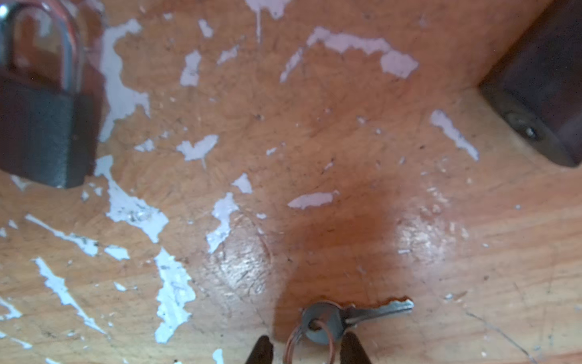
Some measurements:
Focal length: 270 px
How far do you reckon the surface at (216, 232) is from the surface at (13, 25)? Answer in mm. Somewhere around 82 mm.
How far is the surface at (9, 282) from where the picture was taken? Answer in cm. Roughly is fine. That's 12 cm.
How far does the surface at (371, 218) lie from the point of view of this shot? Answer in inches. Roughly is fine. Looks like 3 in.
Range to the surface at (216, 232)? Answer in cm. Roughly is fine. Looks like 10 cm.
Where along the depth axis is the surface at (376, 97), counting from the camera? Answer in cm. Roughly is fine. 8 cm, roughly.
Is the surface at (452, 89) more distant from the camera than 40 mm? Yes.
